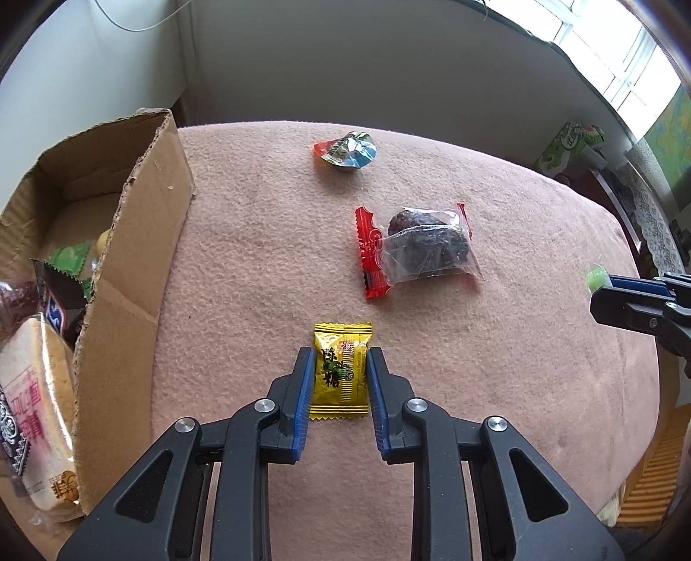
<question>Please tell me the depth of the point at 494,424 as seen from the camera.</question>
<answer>Estimated at 64mm.</answer>
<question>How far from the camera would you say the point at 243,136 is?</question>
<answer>Roughly 179mm.</answer>
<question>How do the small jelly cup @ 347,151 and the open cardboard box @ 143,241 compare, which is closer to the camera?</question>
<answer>Going with the open cardboard box.</answer>
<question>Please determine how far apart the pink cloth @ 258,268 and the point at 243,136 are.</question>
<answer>~122mm</answer>
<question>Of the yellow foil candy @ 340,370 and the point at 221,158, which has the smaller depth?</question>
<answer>The yellow foil candy @ 340,370, it seems.</answer>
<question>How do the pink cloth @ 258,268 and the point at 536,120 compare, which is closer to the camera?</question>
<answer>Pretty sure it's the pink cloth @ 258,268.</answer>
